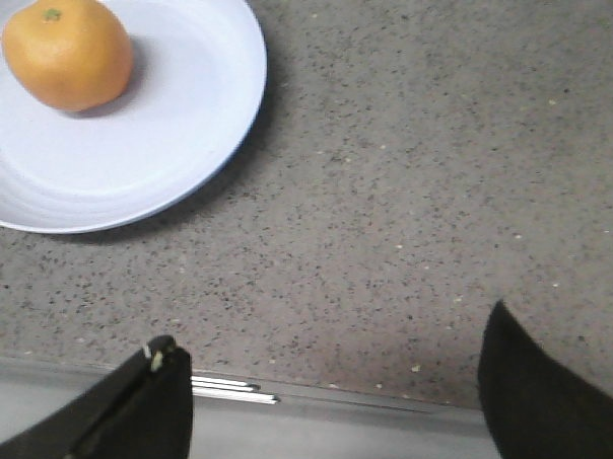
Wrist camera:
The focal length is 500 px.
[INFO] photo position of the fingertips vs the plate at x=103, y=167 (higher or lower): Lower.
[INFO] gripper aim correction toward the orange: Left by 153 mm, then up by 68 mm.
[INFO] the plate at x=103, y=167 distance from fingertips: 267 mm.
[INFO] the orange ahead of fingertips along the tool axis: 213 mm.
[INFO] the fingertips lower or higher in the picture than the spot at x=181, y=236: Lower.
